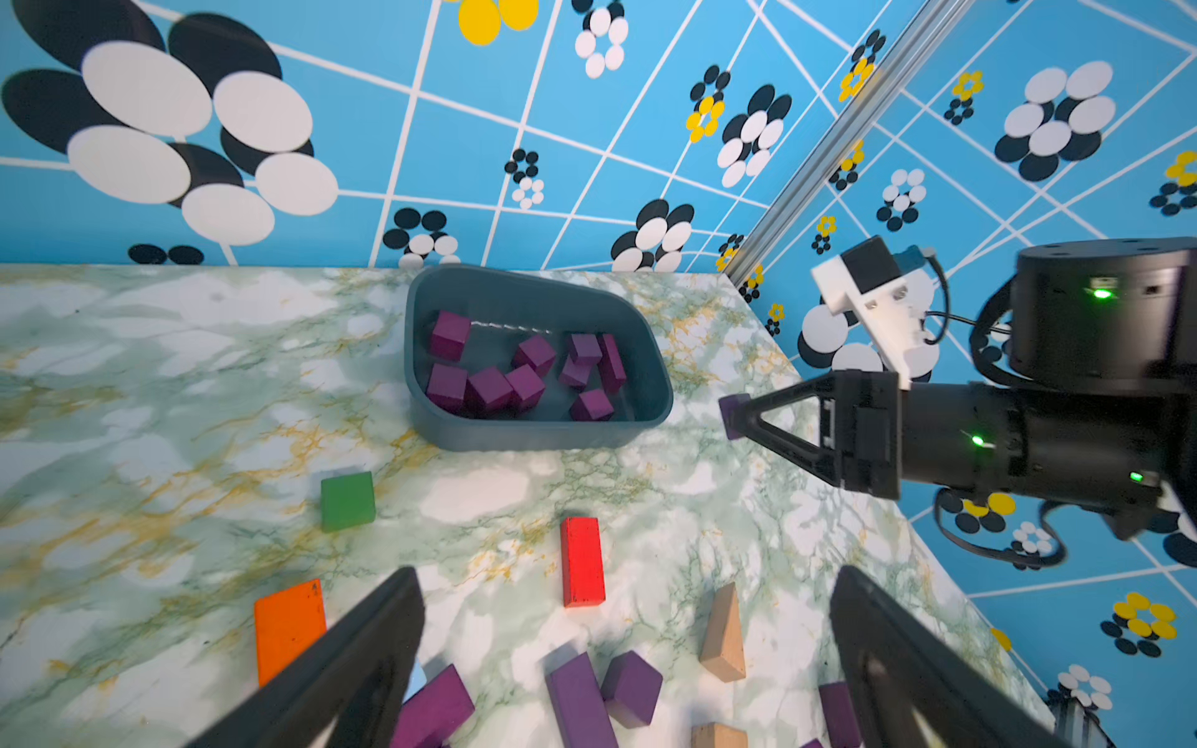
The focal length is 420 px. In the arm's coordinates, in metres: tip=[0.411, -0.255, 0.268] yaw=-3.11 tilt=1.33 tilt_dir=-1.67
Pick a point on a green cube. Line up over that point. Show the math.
Green cube: at (347, 500)
Where the gripper would land: (431, 735)
Offset right in the picture: about -0.091 m
Offset up in the picture: about 0.109 m
Picture right, in the arm's axes = (cos(yaw), sin(yaw)) = (cos(-3.11), sin(-3.11)) = (-1.000, -0.032)
Picture up, in the arm's axes = (-sin(yaw), cos(yaw)) = (0.032, -1.000)
Move = offset right * picture right + offset up * picture up = -0.091 * (-1.000, -0.032) + 0.109 * (0.032, -1.000) = (0.094, -0.106) m
New position = tip + move = (0.411, -0.255) + (0.094, -0.106) = (0.505, -0.361) m
Length of the move = sqrt(0.094^2 + (-0.106)^2) = 0.142 m
Lined up before the move (within 0.02 m)? 0.142 >= 0.02, so no
